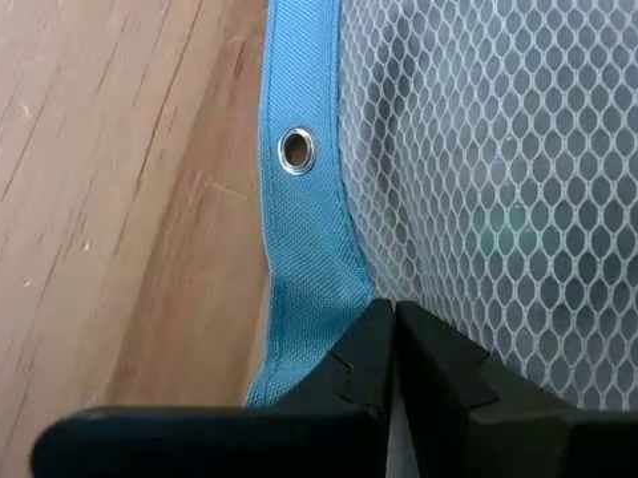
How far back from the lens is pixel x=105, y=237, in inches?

I'd estimate 4.3 in.

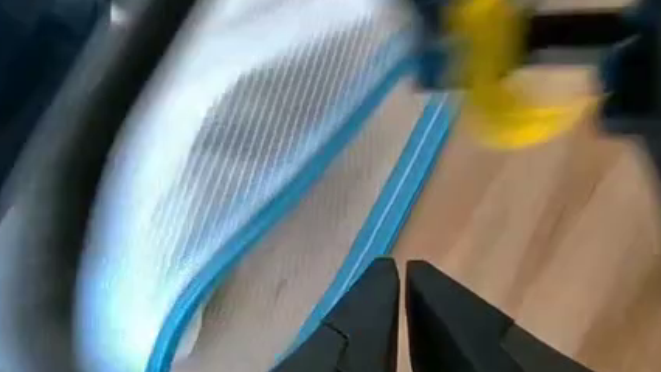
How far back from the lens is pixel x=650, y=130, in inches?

I'd estimate 5.2 in.

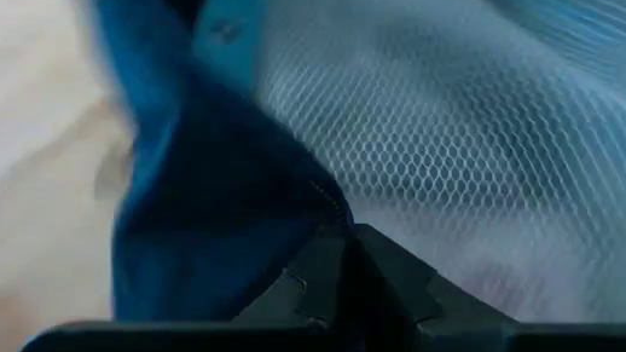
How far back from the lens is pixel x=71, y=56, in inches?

I'd estimate 8.8 in.

